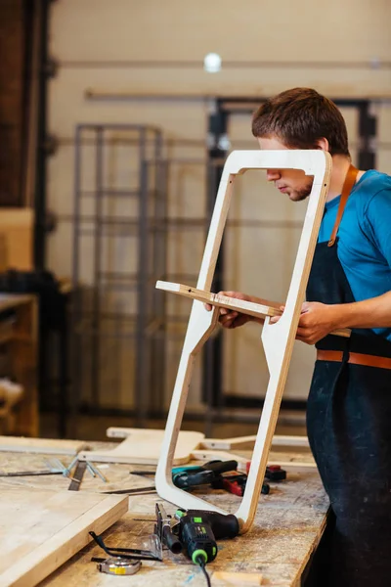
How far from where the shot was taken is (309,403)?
7.06 feet

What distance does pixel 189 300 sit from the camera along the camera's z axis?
6359mm

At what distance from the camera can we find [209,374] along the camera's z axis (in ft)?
18.9

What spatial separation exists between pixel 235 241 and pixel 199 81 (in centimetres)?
121

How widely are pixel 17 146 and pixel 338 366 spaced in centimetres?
471

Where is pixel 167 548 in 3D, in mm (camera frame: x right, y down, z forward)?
(-57, 524, 1721)

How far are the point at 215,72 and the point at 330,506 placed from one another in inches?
183

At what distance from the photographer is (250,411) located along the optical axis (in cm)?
621

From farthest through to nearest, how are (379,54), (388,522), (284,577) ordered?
1. (379,54)
2. (388,522)
3. (284,577)

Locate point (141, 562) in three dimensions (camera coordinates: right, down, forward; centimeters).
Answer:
(-11, 53, 165)

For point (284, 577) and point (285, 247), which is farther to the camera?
point (285, 247)

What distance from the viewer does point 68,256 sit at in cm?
646

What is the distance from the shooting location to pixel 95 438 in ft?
18.6

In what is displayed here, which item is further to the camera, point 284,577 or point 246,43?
point 246,43

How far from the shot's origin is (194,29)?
20.3ft

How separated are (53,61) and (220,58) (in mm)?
1277

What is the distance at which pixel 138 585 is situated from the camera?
1.54 metres

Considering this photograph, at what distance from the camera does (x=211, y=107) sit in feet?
20.3

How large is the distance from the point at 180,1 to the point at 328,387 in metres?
4.77

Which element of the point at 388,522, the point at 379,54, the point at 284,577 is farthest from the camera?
the point at 379,54

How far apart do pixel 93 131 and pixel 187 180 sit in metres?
0.82

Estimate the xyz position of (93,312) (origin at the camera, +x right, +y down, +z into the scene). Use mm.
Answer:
(-780, 145, 6383)
